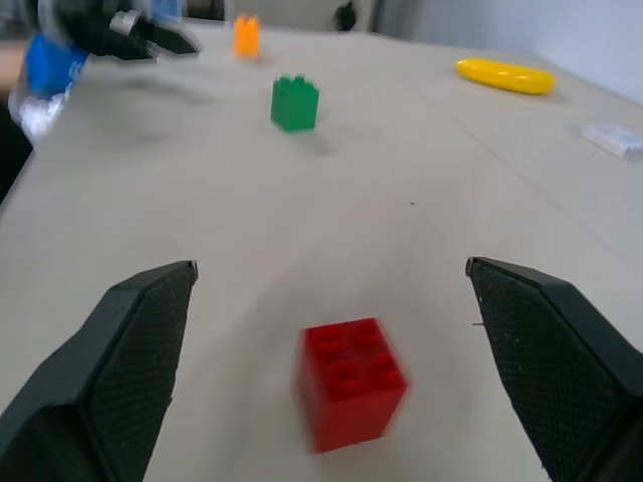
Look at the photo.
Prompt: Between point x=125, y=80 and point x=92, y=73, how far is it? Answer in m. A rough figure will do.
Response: 0.04

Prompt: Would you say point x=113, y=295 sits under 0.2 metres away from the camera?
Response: yes

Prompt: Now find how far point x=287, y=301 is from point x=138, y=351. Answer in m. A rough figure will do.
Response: 0.14

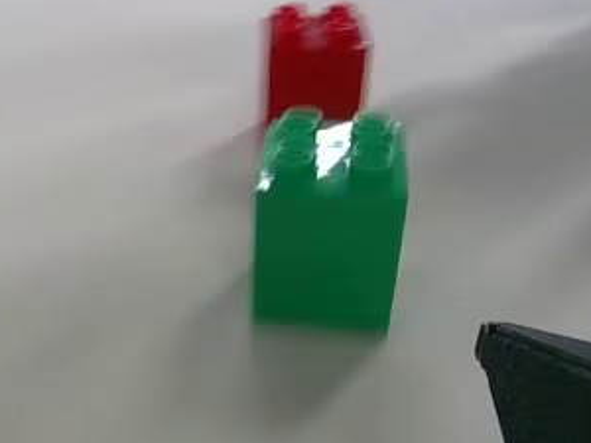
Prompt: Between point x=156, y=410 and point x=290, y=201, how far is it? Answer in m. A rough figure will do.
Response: 0.05

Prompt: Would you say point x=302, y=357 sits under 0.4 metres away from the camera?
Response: yes

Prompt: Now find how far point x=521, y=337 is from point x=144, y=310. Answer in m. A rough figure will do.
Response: 0.11

